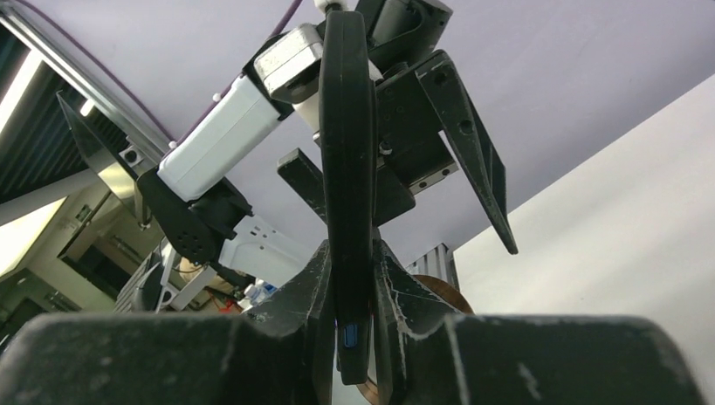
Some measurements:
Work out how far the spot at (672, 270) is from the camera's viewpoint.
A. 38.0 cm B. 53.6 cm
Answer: A. 38.0 cm
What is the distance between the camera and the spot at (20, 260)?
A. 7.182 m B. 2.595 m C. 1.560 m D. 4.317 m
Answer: D. 4.317 m
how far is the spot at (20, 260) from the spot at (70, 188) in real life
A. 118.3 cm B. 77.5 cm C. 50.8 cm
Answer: A. 118.3 cm
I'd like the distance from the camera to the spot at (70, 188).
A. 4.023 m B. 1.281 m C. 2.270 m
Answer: A. 4.023 m
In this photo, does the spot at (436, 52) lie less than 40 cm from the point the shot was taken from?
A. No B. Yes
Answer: B. Yes
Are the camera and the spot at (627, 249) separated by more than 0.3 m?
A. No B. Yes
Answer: B. Yes
